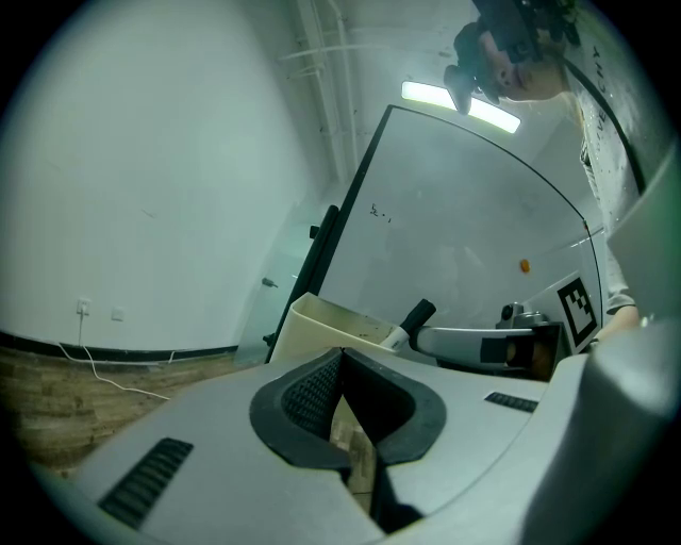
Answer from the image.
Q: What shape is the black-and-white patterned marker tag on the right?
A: Roughly square
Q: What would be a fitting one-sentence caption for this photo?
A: A fisheye view over a gripper's dark jaws shows a room with a whiteboard and a person leaning in at the upper right.
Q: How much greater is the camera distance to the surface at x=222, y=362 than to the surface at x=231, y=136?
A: 62 cm.
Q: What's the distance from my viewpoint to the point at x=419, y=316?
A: 14 cm.
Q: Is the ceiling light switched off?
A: No, it's lit.
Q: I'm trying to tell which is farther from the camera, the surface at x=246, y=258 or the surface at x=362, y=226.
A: The surface at x=246, y=258.
